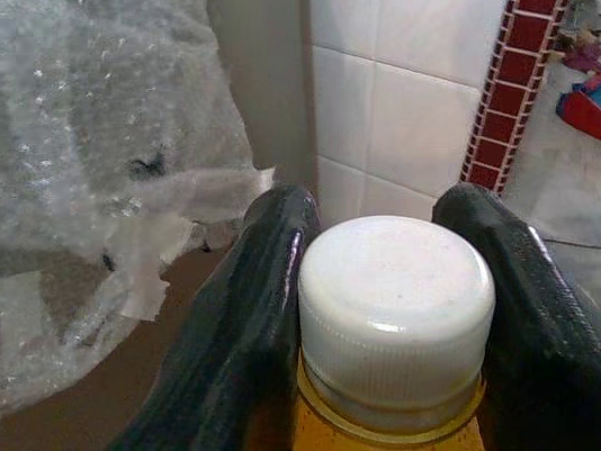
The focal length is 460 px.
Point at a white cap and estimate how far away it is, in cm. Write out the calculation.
Position in the image: (395, 305)
Opposite edges: (301, 325), (490, 325)
Size in pixels = 490 - 301 = 189 px
Physical size: about 2.6 cm
Distance = focal length * physical size / size in pixels = 460 * 2.6 / 189 = 6.3 cm
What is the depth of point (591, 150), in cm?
125.9
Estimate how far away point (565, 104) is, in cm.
135.8
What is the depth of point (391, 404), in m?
0.061
